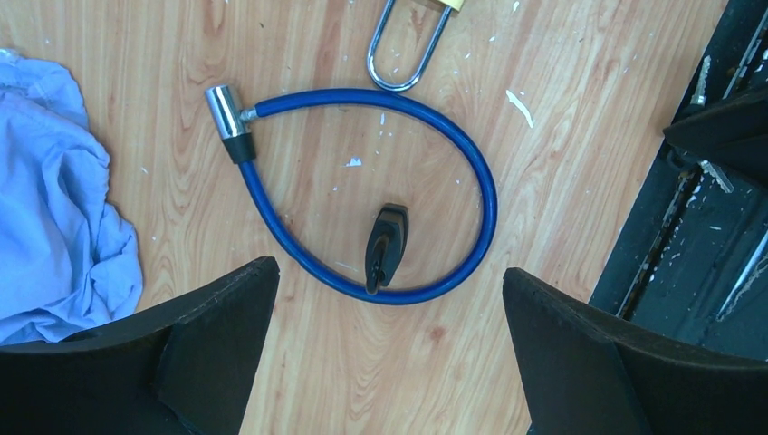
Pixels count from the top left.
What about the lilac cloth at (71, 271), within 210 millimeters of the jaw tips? no
